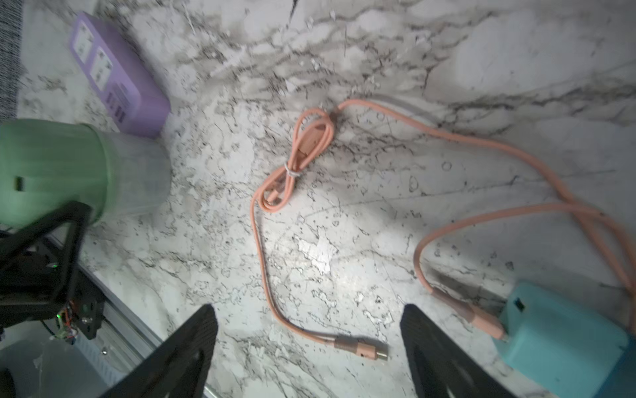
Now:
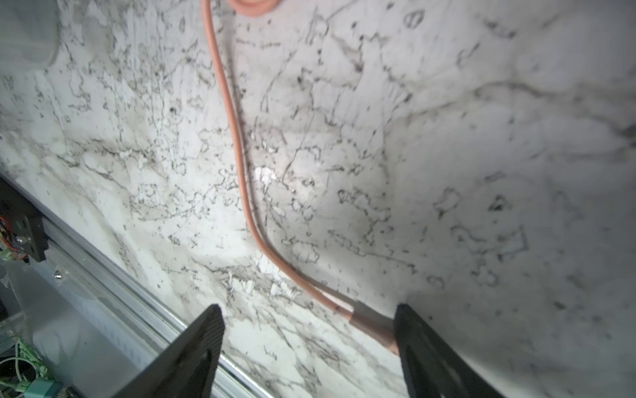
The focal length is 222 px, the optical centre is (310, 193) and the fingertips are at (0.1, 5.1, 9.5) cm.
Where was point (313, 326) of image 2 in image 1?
[301, 379]
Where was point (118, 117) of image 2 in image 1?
[192, 242]
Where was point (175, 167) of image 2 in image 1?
[223, 272]
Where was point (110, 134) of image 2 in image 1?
[184, 250]
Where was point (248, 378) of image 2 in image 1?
out of view
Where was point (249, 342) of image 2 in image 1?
[258, 397]
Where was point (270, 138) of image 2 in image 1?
[278, 261]
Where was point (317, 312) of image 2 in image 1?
[303, 367]
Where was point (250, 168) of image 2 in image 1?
[267, 276]
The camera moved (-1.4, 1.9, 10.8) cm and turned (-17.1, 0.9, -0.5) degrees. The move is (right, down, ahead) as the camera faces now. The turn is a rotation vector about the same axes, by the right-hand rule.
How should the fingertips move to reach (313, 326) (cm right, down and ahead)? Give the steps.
In image 1: (301, 379)
Lens distortion: small, but non-square pixels can throw off triangulation
Depth by eye ≈ 12.3 cm
Right of the camera ≈ 0.2 cm
Down from the camera ≈ 6.9 cm
Offset = (right, down, depth) − fingertips = (0.2, 6.9, 12.3) − (0.1, 5.1, 9.5) = (0.1, 1.8, 2.8) cm
If I closed now, would that point be between the fingertips? no
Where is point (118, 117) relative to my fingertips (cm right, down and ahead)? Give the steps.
In image 1: (192, 242)
Lens distortion: small
With the camera's turn undone = (192, 242) rotated by (17.1, -0.9, 0.5) degrees = (190, 174)
Shift in x = 190 − 118 = 72 px
Pixels from centre = 190 − 310 = -120 px
Depth = (focal length × move right − pixels from centre × move ahead) ÷ shift = (222 × (-1.4) − (-120) × 10.8) ÷ 72 = (-310.8 − (-1296)) ÷ 72 = 985.2 ÷ 72 = 13.7 cm
Right of the camera ≈ -11.8 cm
Down from the camera ≈ -4.3 cm
Offset = (right, down, depth) − fingertips = (-11.8, -4.3, 13.7) − (0.1, 5.1, 9.5) = (-11.9, -9.4, 4.2) cm
If I closed now, would that point be between the fingertips? no
